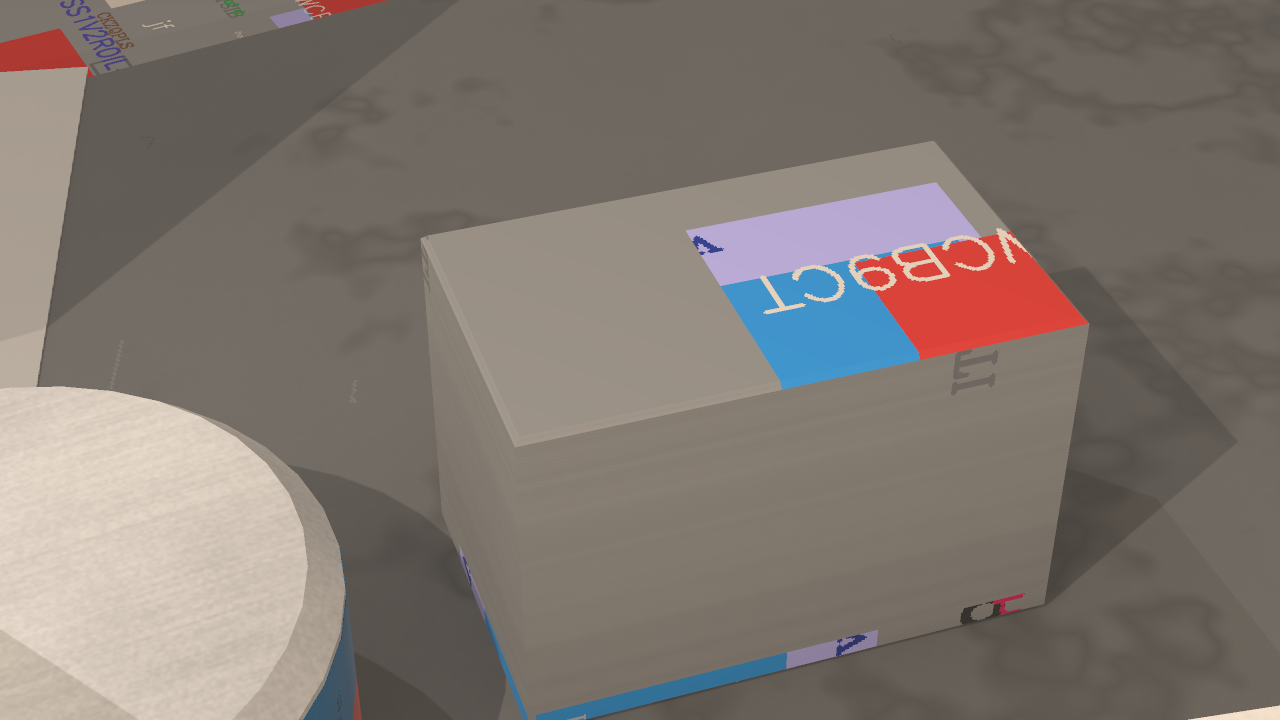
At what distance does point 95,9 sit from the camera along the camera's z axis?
80.25 inches

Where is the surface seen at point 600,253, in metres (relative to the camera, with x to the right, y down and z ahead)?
(-0.005, -0.014, 0.273)

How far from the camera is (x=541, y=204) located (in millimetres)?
373

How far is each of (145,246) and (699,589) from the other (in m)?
0.14

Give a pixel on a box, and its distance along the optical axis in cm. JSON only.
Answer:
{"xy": [746, 425], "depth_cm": 25.4}

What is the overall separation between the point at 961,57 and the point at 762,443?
0.18 metres

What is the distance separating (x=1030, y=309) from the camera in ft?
0.86

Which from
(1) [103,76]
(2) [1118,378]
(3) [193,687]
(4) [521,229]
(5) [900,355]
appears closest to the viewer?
(3) [193,687]

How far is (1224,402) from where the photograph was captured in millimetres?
329

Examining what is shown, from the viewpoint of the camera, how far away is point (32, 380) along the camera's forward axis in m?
0.33

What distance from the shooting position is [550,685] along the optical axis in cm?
27.0

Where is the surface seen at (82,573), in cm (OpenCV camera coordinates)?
(-6.5, 2.5, 24.7)

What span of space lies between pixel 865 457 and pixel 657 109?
149 mm

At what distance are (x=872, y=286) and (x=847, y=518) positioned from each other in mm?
30

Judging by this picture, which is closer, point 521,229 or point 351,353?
point 521,229

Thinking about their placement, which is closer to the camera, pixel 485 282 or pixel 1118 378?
pixel 485 282

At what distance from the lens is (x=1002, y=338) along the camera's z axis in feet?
0.85

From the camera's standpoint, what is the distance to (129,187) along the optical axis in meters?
0.38
